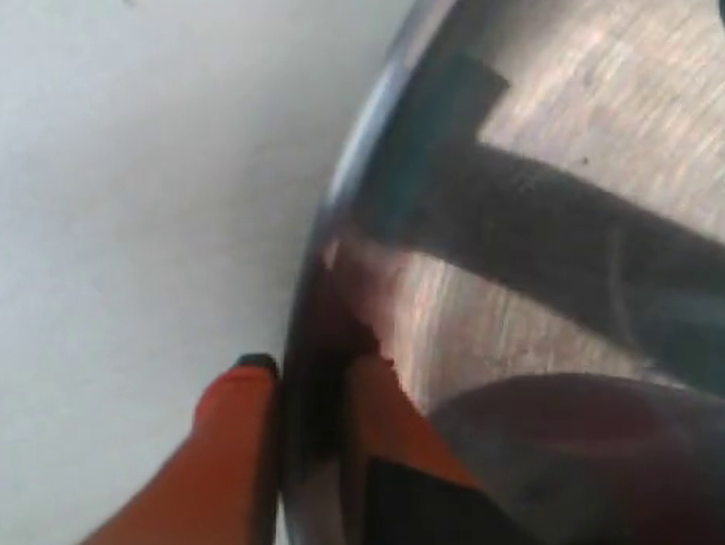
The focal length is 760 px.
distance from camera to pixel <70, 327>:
13 centimetres
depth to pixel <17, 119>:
11 centimetres
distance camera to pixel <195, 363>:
13 centimetres
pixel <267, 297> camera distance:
13 centimetres
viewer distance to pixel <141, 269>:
12 centimetres
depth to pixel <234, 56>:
11 centimetres
